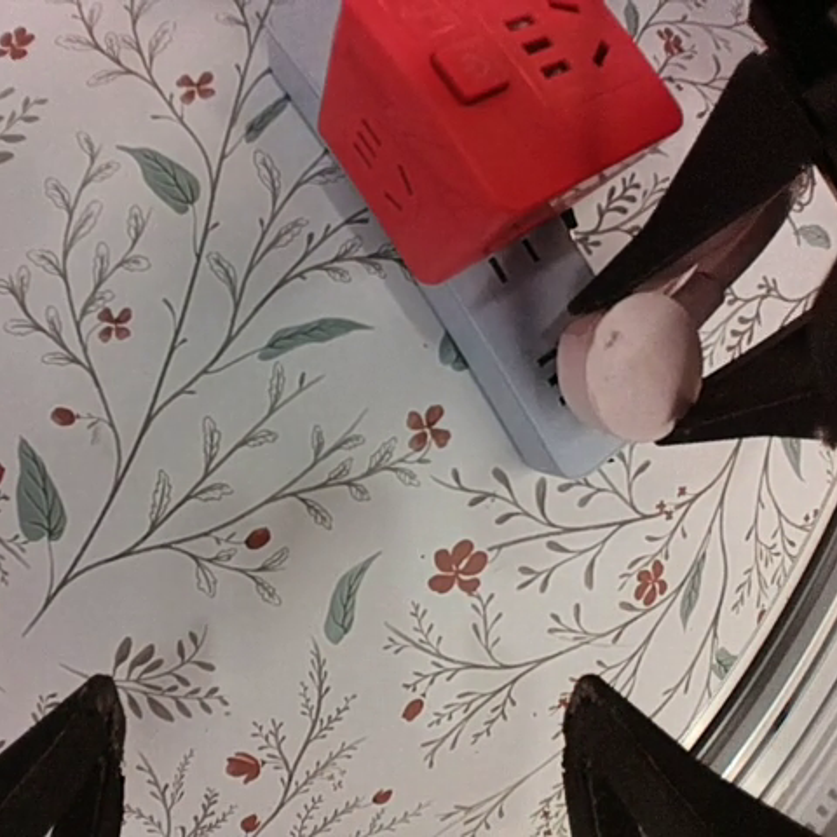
Prompt: Which way, right or left, must a person slide the red cube at (475,114) in this image to put it in line with the gripper?
Response: left

Prompt: Given a maximum fingertip travel of 5cm, is the grey power strip within reach of the gripper? (Y/N)
Response: N

Prompt: To place the red cube at (475,114) at the grey power strip, would a person move it down or up in the picture?
Response: down

Prompt: Does a forward translation of 3cm carry the gripper's fingertips past the point level with the red cube at (475,114)? (Y/N)
Response: N

